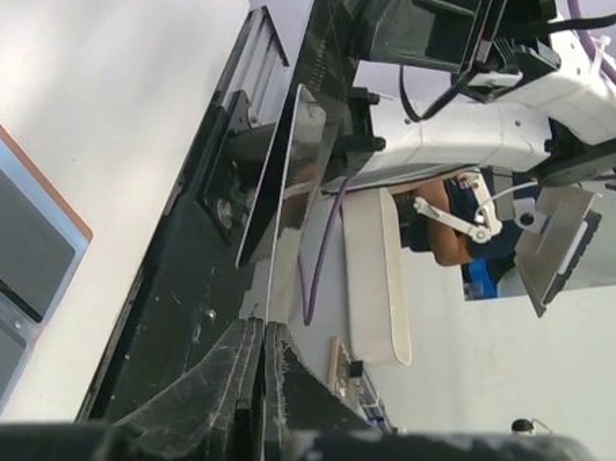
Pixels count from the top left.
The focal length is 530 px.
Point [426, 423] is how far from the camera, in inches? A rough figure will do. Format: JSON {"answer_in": 98}
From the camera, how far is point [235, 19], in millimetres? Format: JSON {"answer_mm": 652}
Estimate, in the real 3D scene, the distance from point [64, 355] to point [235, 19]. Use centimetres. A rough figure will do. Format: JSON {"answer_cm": 49}
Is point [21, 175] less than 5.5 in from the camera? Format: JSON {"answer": false}
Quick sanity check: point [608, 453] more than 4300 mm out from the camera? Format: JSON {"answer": false}
